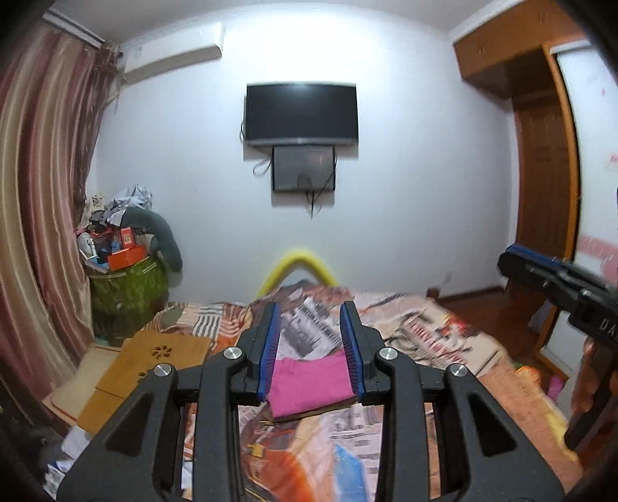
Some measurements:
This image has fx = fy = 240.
Query: What's the depth to the printed bedspread located at (421, 332), in m?
Result: 0.65 m.
Query: is the TV located at (301, 112) further away than 0.97 m from cam
Answer yes or no.
Result: Yes.
Query: Tell me how far into the scene the folded pink pants located at (309, 384) sits, measured from the camera. In m, please.
Result: 0.47 m.
Query: Which is nearer to us in this shot, point (423, 190) or point (307, 153)?
Result: Point (307, 153).
Query: Which is closer to where the photo was taken from, point (479, 250) or point (438, 86)?
Result: Point (438, 86).
Query: What depth would a depth sensor at the camera report for point (192, 106), in m?
Result: 1.29 m.
